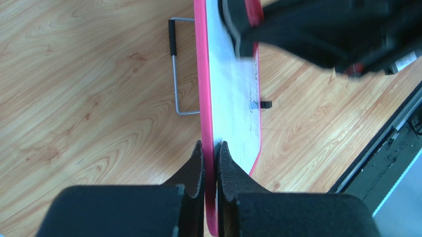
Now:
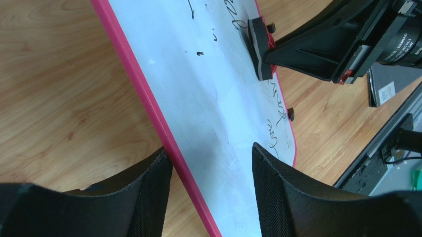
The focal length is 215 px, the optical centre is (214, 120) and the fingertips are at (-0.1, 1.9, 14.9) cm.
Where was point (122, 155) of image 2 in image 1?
[131, 131]
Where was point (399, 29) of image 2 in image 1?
out of view
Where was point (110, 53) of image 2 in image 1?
[112, 47]
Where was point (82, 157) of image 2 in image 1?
[98, 133]
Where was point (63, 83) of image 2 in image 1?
[79, 74]
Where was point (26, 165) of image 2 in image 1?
[57, 140]
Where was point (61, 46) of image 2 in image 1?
[74, 45]
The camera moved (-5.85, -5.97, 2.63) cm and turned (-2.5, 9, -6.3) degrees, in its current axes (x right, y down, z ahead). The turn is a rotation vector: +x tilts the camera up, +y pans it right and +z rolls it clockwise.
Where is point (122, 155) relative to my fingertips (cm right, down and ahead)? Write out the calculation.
In image 1: (131, 131)
Lens distortion: small
With the camera's turn undone = (131, 131) rotated by (2.5, -9, 6.3) degrees = (89, 110)
Disparity in y = 110 - 155 = -45 px
Pixels from centre = 110 - 120 = -10 px
Depth = (focal length * move down - pixels from centre * move ahead) / disparity = (215 * (-5.97) - (-10) * 2.63) / (-45) = (-1283.55 - (-26.3)) / (-45) = -1257.25 / (-45) = 27.9 cm
Right of the camera = (x - centre x) * depth / focal length = (122 - 214) * 27.9 / 215 = -11.9 cm
Down from the camera = (y - centre y) * depth / focal length = (155 - 120) * 27.9 / 215 = 4.5 cm
From the fingertips = (right, down, depth) - fingertips = (-11.9, 4.5, 27.9) - (-0.1, 1.9, 14.9) = (-11.8, 2.6, 13.0) cm
Between the fingers? no
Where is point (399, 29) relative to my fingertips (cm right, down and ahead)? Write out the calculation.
In image 1: out of view, so can't triangulate
Depth ≈ 20.7 cm
Right of the camera ≈ 18.1 cm
Down from the camera ≈ -8.9 cm
From the fingertips = (right, down, depth) - fingertips = (18.1, -8.9, 20.7) - (-0.1, 1.9, 14.9) = (18.2, -10.8, 5.8) cm
Between the fingers? no
